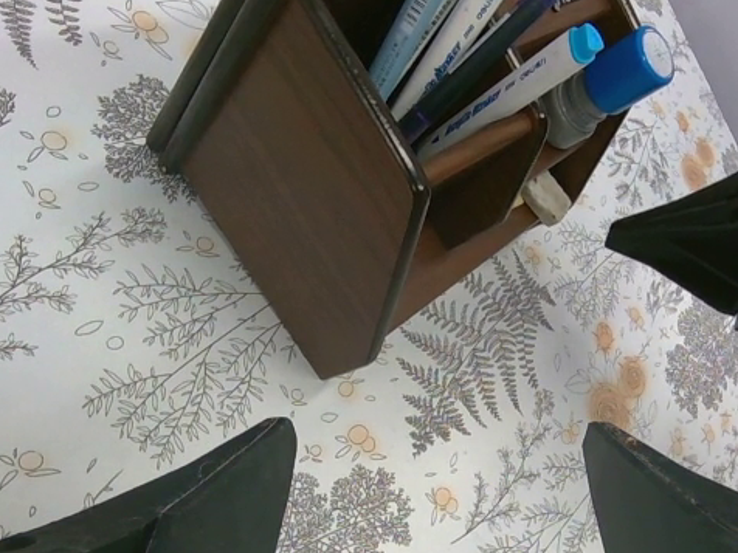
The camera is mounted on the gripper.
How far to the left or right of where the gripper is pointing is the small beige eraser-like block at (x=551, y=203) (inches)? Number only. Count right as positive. +2.4
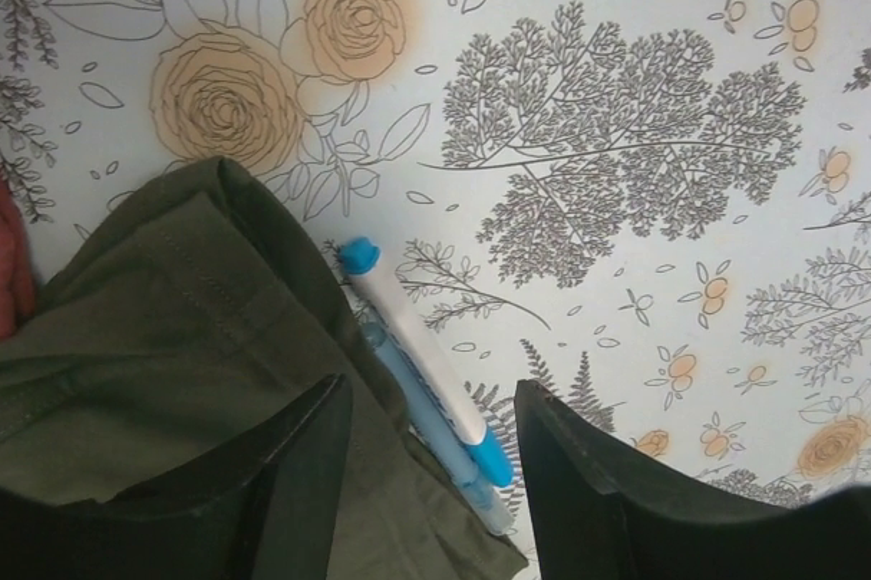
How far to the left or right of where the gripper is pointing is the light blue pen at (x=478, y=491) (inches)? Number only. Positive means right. +0.7
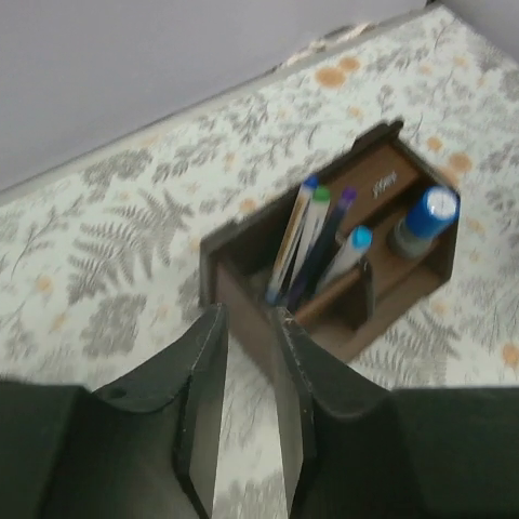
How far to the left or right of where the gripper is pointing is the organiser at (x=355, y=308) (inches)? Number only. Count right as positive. +3.3
